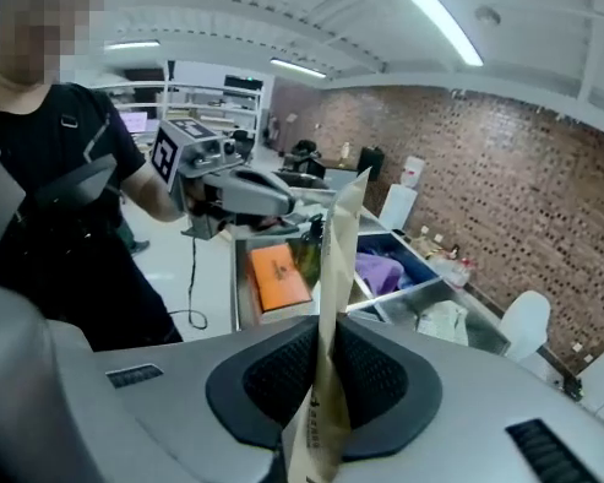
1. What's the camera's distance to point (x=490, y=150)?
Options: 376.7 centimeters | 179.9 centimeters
179.9 centimeters
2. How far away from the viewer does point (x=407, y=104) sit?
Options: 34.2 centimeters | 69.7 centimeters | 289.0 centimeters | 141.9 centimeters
289.0 centimeters
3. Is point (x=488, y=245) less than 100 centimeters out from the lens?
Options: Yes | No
No
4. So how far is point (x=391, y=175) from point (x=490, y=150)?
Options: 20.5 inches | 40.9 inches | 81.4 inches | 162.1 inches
81.4 inches
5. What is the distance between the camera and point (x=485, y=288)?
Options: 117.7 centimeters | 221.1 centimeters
221.1 centimeters
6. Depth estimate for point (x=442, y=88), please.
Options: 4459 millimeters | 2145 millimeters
2145 millimeters
